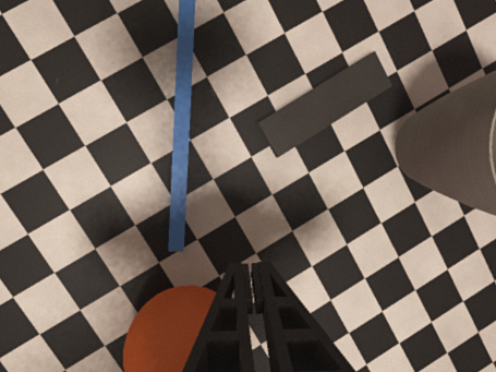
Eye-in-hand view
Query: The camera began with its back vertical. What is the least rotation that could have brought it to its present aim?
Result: 77 degrees
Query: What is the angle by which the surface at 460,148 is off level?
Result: 83 degrees
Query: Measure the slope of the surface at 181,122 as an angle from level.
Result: 0 degrees
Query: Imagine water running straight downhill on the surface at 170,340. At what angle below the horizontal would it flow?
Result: 38 degrees
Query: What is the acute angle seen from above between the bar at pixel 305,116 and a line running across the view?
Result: 31 degrees
